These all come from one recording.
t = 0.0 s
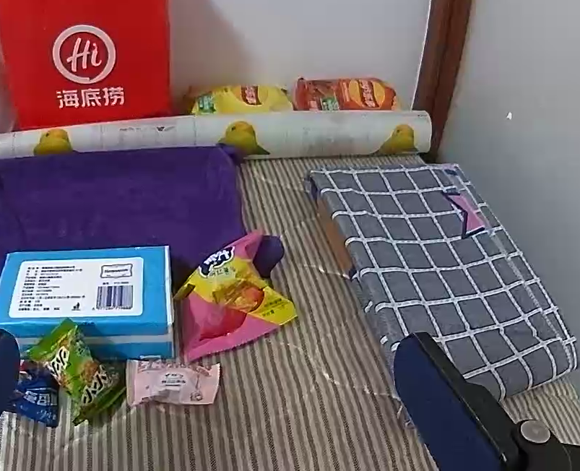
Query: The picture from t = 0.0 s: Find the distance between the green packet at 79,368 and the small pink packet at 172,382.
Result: 7.5 centimeters.
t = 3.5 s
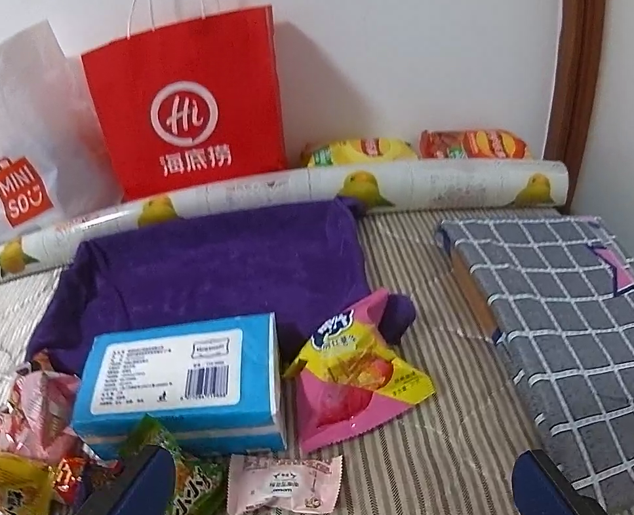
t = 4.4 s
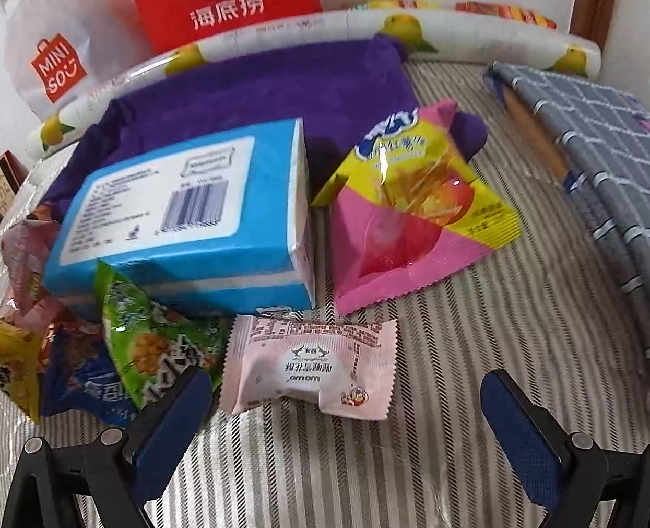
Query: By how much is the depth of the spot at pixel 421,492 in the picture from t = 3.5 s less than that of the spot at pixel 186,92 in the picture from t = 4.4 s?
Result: 8.3 centimeters.
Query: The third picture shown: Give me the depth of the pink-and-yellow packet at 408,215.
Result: 14.6 centimeters.
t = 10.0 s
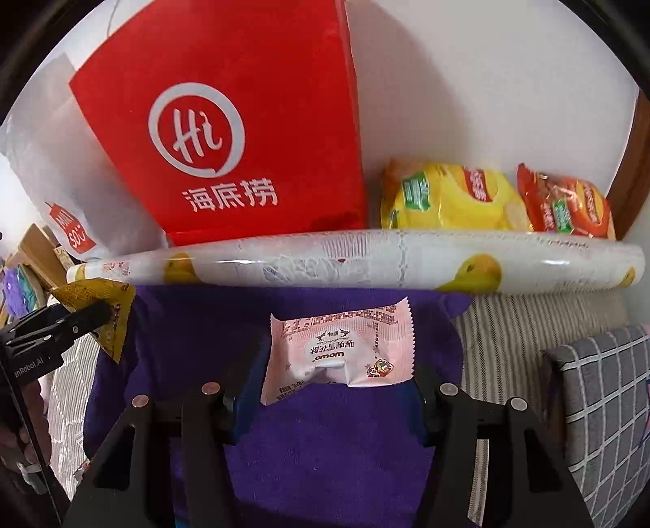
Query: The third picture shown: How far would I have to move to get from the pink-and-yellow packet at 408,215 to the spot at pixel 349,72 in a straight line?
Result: 22.4 centimeters.
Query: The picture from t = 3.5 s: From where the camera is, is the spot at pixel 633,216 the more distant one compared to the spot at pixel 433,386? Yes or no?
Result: Yes.
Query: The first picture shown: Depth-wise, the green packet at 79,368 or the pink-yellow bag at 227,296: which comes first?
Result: The green packet.
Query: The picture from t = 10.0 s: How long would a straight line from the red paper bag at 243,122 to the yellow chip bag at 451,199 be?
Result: 19.0 centimeters.
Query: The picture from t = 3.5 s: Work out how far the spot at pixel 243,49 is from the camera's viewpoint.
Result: 41.9 centimeters.
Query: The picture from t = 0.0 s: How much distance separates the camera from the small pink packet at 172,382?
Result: 33.1 centimeters.
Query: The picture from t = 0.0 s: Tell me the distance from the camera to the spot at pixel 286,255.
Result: 49.1 centimeters.
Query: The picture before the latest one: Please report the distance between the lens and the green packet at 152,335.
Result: 11.7 centimeters.
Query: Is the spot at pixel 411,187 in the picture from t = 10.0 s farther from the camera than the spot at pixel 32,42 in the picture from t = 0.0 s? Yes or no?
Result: No.
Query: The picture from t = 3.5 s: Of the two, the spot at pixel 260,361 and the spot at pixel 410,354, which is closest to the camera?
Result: The spot at pixel 260,361.
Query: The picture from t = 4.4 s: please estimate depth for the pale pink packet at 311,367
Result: 12.6 centimeters.
